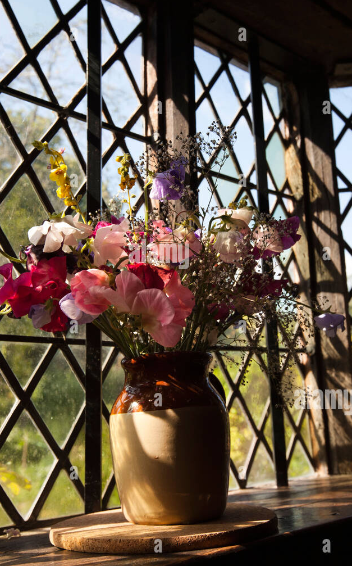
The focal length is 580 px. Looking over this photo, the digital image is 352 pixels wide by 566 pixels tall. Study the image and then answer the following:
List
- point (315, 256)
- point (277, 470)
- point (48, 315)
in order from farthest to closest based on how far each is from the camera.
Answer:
point (315, 256), point (277, 470), point (48, 315)

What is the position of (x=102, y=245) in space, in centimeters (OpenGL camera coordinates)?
(-12, 6, -93)

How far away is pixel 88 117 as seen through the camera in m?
1.52

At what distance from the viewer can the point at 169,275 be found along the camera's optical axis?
0.93 m

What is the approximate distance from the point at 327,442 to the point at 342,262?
639mm

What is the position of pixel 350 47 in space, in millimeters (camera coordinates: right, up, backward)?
(652, 878, -2183)

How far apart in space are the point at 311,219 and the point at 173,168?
126cm

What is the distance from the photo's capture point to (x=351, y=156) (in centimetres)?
228

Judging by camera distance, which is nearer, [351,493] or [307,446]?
[351,493]

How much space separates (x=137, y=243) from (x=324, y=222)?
131cm

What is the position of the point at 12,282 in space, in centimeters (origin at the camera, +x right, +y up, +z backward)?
(-26, 0, -92)

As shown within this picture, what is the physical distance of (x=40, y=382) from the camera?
143 centimetres

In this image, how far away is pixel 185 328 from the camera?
1.06m

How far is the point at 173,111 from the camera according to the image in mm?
1731

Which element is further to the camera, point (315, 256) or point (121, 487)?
point (315, 256)

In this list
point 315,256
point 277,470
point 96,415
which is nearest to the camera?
point 96,415

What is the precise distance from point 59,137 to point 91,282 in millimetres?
791

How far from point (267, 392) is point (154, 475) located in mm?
1138

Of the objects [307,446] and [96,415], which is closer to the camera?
[96,415]

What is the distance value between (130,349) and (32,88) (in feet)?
2.73

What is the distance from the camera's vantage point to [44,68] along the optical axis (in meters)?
1.55

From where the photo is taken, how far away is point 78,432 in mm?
1481

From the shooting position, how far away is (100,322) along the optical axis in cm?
104
